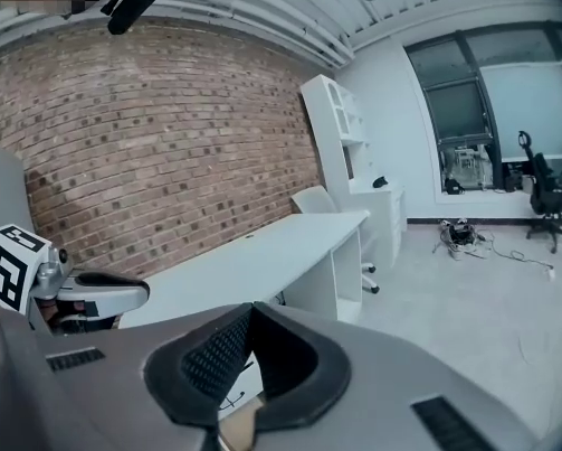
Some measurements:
400 cm: is the spot at pixel (383,110) farther than that from the camera?
no
What's the camera's distance to the spot at pixel (310,185) (cm)?
around 163.5 cm
Would you say the spot at pixel (388,233) is behind the spot at pixel (165,158), depth-wise, from the camera's view?
yes
What distance is the spot at pixel (104,186) from the camera at (cm)?
around 53.4 cm
closest to cam between the spot at pixel (212,226) and the spot at pixel (172,159)?
the spot at pixel (172,159)
What's the straight distance from the spot at pixel (172,159) over to the spot at pixel (165,158) (cm)?
around 3.8 cm
